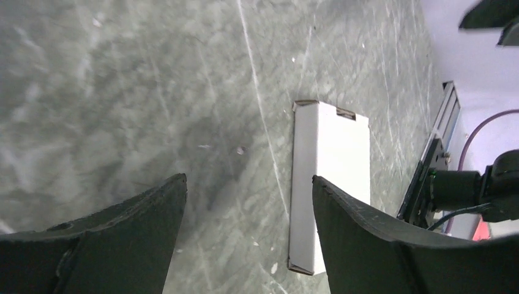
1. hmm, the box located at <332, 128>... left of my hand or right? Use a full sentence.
With respect to the fingers, the box located at <332, 128> is located on the right.
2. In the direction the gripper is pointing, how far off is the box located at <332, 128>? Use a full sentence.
The approach depth from the fingertips to the box located at <332, 128> is about 2.6 in.
